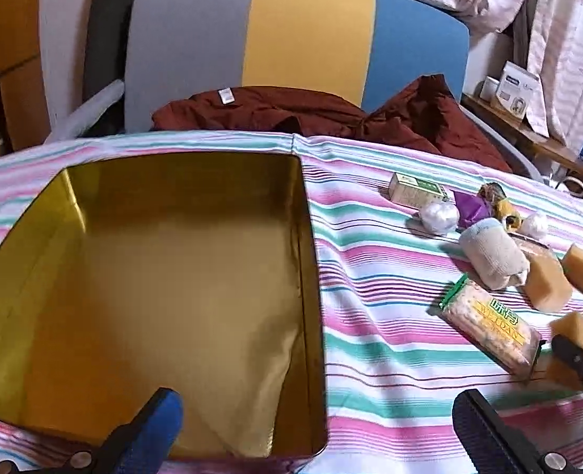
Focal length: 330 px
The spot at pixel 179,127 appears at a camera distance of 79.6cm.
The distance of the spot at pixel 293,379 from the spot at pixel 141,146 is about 40.9cm.
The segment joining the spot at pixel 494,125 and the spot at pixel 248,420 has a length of 134.0cm.
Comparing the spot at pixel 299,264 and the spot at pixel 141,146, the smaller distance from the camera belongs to the spot at pixel 299,264.
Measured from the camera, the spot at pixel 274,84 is 91.6cm away.
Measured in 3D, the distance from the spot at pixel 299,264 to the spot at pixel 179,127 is 68.4cm.
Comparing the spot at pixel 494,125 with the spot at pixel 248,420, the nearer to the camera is the spot at pixel 248,420.
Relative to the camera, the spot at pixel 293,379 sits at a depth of 19.8cm.
